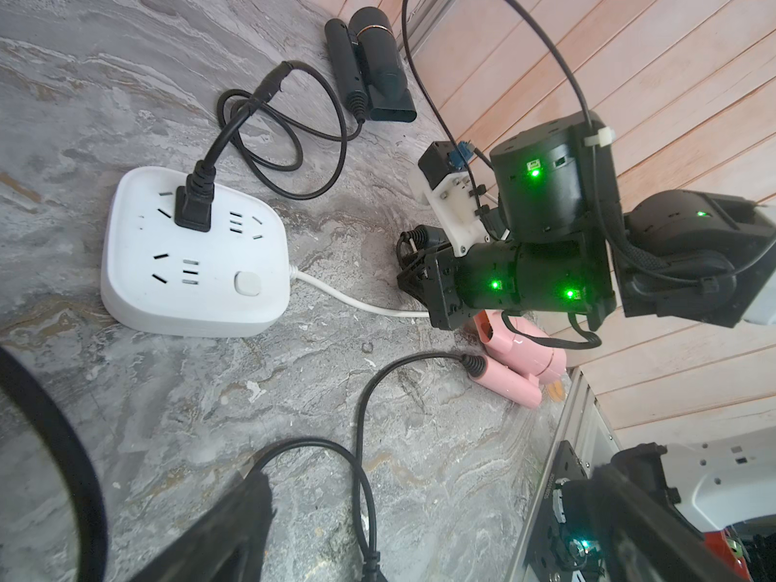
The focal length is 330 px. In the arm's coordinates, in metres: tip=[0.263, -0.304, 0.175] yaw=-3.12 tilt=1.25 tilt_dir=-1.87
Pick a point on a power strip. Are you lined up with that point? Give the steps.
Power strip: at (190, 261)
Where the gripper would land if it went straight down: (240, 523)
Error right in the picture ≈ -0.078 m
Error up in the picture ≈ 0.118 m
Picture right, in the arm's axes = (cos(yaw), sin(yaw)) = (cos(-3.12), sin(-3.12)) = (-1.000, -0.022)
Picture up, in the arm's axes = (-sin(yaw), cos(yaw)) = (0.022, -1.000)
Move = error right · picture right + error up · picture up = -0.078 · (-1.000, -0.022) + 0.118 · (0.022, -1.000) = (0.081, -0.116) m
Target = tip + move = (0.263, -0.304) + (0.081, -0.116) = (0.344, -0.420) m
Length of the move = √(0.081² + (-0.116)²) = 0.141 m
Lined up (within 0.02 m)? 0.141 ≥ 0.02, so no
